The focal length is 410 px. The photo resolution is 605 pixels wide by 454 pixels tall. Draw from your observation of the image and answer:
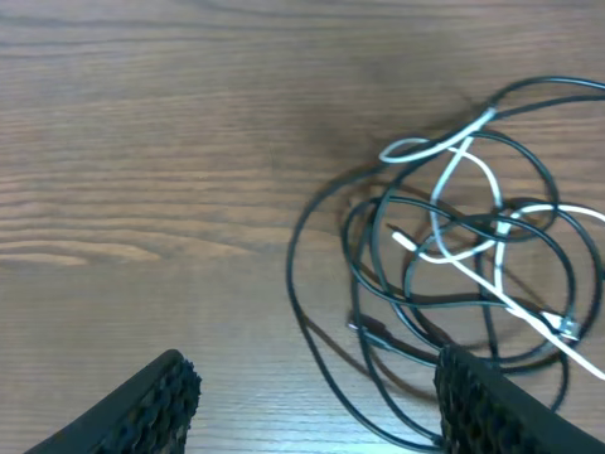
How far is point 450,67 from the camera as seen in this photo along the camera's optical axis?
13.17 inches

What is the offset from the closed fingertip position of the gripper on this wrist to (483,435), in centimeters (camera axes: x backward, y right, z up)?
(2.5, 3.0, -0.3)

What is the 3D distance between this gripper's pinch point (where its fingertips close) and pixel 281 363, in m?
0.22

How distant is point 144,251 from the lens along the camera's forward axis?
328 mm

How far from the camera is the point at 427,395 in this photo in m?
0.29

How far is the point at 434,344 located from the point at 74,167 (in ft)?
1.06

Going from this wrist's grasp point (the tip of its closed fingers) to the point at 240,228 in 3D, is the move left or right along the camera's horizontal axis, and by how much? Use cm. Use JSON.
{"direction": "left", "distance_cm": 5.0}

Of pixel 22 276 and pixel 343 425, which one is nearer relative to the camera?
pixel 343 425

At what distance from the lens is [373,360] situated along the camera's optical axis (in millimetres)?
296

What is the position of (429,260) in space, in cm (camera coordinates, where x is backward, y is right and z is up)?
(-30.5, 9.5, -2.5)

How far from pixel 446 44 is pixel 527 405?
341mm

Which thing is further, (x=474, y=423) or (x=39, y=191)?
(x=39, y=191)

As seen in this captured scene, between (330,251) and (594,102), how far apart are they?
24.1 centimetres

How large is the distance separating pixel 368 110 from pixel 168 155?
170mm

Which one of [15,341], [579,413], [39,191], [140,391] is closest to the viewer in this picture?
[140,391]

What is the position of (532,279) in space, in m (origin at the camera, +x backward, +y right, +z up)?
(-0.296, 0.170, -0.039)

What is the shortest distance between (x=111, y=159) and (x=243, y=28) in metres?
0.16

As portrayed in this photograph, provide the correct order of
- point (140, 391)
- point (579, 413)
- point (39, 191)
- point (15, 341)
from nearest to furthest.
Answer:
point (140, 391) → point (579, 413) → point (15, 341) → point (39, 191)

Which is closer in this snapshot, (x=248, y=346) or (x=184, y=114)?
(x=248, y=346)

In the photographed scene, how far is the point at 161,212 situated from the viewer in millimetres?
333

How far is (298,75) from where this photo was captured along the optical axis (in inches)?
13.60

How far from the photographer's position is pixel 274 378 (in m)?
0.30

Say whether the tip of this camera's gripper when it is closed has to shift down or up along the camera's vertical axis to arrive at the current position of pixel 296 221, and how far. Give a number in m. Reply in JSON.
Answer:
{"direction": "up", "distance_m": 0.038}

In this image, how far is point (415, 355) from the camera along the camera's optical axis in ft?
0.96

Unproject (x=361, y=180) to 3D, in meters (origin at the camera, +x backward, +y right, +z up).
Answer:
(-0.323, 0.046, 0.036)

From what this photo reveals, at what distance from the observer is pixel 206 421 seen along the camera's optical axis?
299 millimetres

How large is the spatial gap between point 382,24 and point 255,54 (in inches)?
4.42
